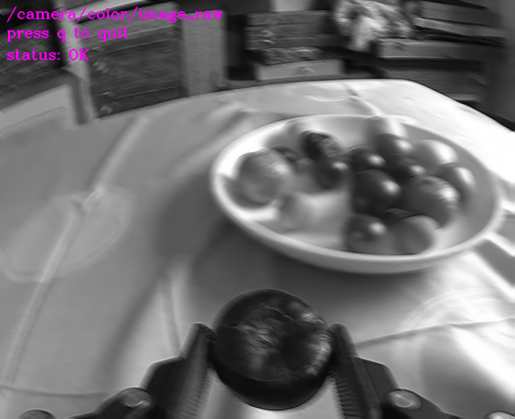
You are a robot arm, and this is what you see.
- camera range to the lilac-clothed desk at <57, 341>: 20 centimeters.
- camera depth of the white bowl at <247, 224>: 23 centimeters.
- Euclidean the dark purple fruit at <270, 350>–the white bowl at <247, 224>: 13 centimeters.
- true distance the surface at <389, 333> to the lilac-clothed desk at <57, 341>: 22 centimeters.
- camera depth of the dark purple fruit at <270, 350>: 10 centimeters.
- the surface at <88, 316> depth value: 22 centimeters.
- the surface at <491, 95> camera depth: 143 centimeters.
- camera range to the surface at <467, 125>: 48 centimeters.
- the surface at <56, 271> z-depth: 26 centimeters.
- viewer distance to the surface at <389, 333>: 19 centimeters.
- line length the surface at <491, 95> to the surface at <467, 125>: 137 centimeters.
